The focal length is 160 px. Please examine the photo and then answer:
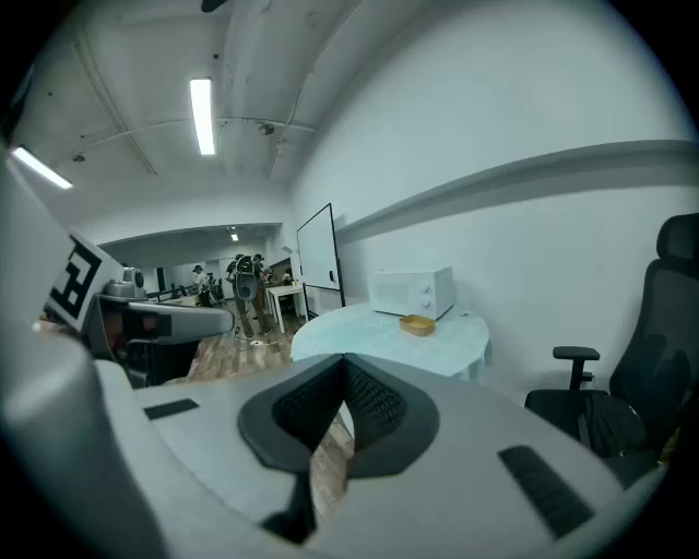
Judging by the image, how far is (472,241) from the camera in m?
0.84

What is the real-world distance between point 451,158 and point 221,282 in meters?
5.98

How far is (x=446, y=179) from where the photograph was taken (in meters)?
0.77

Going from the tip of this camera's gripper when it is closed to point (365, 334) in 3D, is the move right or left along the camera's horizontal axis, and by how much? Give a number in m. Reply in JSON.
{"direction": "right", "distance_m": 0.082}

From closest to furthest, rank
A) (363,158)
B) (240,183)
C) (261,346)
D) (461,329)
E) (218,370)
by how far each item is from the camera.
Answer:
(461,329) → (363,158) → (218,370) → (261,346) → (240,183)

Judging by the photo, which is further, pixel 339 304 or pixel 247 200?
pixel 247 200

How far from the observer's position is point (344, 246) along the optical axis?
202.2cm

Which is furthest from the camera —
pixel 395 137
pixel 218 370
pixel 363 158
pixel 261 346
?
pixel 261 346

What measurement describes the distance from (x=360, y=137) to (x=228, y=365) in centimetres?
294.0

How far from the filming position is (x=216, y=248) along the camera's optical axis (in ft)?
14.27

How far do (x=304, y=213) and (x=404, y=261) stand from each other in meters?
2.00

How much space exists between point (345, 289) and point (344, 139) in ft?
5.79

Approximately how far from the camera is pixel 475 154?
59.5 centimetres

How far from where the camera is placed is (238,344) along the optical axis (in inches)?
89.46

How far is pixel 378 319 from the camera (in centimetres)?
94.0

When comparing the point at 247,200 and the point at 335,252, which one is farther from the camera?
the point at 247,200

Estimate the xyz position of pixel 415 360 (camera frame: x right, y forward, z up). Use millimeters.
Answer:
(219, 494, -282)

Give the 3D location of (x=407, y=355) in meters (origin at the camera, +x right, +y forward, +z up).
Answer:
(0.205, 0.532, -0.279)

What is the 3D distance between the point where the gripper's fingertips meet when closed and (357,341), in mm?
642

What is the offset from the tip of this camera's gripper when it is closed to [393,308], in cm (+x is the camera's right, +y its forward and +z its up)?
(26.6, 83.8, -13.6)

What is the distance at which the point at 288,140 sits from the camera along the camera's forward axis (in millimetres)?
1984

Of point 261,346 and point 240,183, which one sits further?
point 240,183

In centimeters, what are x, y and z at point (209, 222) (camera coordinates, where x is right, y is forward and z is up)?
(-264.0, 246.4, 102.2)

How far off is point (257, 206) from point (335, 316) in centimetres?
305.6

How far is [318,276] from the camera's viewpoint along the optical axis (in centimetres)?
203.7

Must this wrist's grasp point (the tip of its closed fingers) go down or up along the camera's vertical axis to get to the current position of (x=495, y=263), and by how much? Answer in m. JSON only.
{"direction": "up", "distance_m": 0.125}

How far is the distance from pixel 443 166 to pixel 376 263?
101.3 cm
